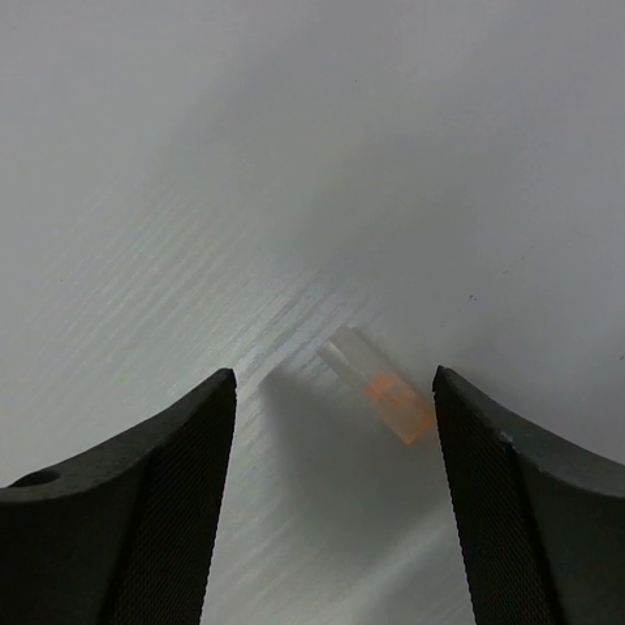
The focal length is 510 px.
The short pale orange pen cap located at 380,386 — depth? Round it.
about 0.16 m

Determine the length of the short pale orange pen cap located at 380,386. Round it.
about 0.04 m

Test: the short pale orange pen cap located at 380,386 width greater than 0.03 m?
no

